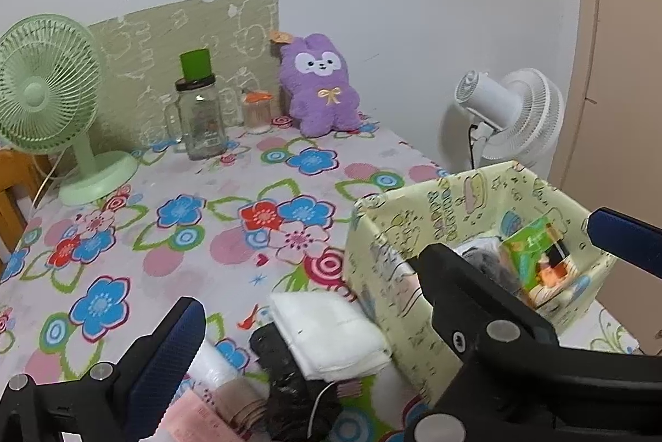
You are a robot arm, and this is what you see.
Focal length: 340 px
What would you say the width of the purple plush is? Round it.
~12 cm
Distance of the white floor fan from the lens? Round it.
~73 cm
